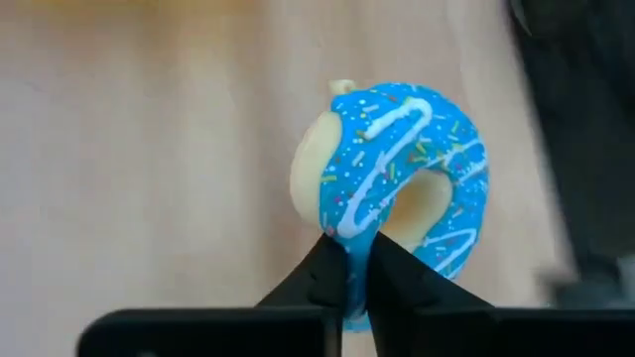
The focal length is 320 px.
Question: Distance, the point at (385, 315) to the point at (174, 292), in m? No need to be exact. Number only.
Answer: 0.12

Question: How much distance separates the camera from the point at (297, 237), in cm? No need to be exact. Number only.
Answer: 17

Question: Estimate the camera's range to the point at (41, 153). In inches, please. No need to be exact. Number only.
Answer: 6

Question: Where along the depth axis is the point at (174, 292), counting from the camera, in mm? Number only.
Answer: 152

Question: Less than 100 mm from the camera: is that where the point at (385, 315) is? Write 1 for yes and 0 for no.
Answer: 1

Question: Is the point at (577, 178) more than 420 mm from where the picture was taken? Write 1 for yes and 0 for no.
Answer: 0

